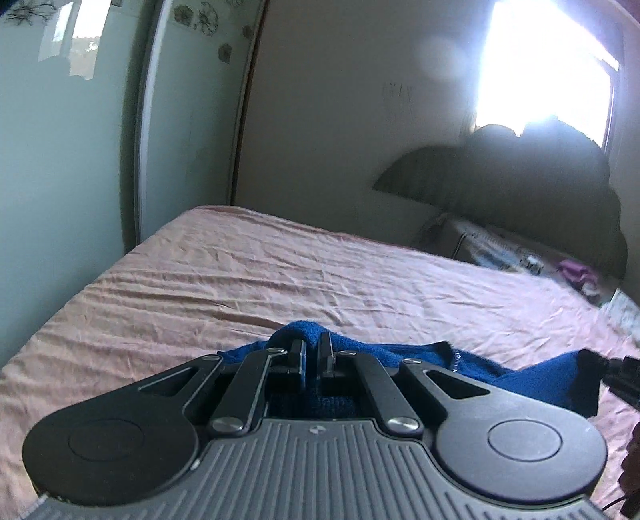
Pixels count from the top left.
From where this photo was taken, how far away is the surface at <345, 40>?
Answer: Along the camera's viewing axis, the surface at <345, 40> is 113.9 cm out.
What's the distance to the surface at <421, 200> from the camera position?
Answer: The surface at <421, 200> is at a depth of 142.1 cm.
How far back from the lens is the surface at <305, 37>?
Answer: Seen from the camera, the surface at <305, 37> lies at a depth of 114.7 cm.
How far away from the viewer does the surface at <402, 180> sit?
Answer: The depth of the surface at <402, 180> is 139.7 cm.
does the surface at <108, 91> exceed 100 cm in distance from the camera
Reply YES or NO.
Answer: NO
